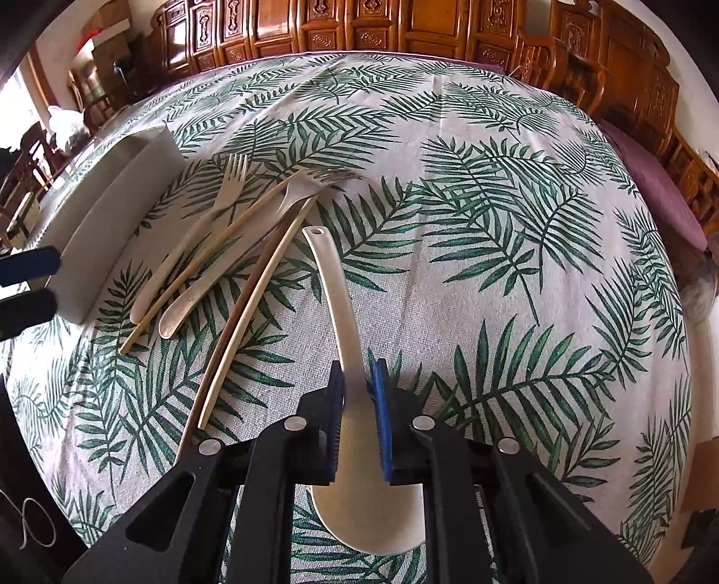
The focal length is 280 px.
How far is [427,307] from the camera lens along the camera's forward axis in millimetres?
143

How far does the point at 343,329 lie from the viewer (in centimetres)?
12.6

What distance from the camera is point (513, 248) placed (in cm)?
15.8

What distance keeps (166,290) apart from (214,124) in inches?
10.20

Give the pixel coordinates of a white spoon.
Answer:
(333, 279)

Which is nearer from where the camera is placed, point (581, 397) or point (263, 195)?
point (581, 397)

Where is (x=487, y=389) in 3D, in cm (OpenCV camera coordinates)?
(6.4, 4.3, 12.1)

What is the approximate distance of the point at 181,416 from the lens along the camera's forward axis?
0.395ft

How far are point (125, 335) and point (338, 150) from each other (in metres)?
0.222

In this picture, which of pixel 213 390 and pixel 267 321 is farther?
pixel 267 321

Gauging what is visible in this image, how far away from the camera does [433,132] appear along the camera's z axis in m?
0.221

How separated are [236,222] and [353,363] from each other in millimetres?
127

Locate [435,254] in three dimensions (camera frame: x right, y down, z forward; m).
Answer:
(0.045, -0.028, 0.157)

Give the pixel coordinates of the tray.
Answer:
(117,198)

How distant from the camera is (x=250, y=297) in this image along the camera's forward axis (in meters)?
0.145

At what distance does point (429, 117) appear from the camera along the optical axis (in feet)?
0.771

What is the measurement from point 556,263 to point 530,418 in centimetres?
10.5

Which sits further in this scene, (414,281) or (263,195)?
(263,195)

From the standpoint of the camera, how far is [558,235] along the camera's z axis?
0.531 feet
